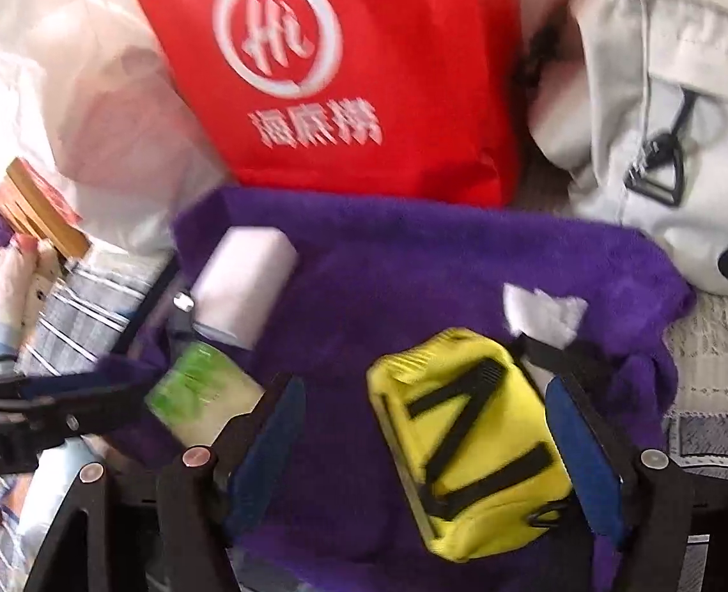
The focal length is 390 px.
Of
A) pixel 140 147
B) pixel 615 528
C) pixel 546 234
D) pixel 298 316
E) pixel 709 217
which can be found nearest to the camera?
pixel 615 528

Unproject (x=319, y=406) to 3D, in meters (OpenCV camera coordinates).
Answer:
(-0.025, 0.061, 0.211)

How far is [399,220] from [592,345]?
138mm

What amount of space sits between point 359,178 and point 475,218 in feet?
0.266

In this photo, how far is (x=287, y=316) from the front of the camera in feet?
0.839

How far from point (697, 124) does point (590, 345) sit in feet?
0.416

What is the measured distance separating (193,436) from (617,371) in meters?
0.223

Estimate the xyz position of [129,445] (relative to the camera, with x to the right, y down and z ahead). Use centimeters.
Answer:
(-13.9, 8.6, 18.8)

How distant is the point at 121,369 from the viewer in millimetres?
253

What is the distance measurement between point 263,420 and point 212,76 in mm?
235

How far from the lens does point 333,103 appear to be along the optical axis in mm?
208

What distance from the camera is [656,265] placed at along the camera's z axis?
0.158 metres

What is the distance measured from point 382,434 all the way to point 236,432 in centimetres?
11.8

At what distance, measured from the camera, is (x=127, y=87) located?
26.0 centimetres

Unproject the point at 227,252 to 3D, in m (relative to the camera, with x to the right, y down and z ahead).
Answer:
(-0.099, -0.030, 0.271)

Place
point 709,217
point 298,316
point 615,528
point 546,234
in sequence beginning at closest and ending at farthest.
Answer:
point 615,528 → point 709,217 → point 546,234 → point 298,316

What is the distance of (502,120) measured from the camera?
0.195 m

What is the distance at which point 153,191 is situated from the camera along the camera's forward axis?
303mm

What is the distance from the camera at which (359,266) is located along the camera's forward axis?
0.852ft

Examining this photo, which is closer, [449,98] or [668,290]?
[668,290]

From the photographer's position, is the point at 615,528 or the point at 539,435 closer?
the point at 615,528

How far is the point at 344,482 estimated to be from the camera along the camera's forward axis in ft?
0.599

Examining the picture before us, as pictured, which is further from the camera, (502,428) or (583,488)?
(502,428)
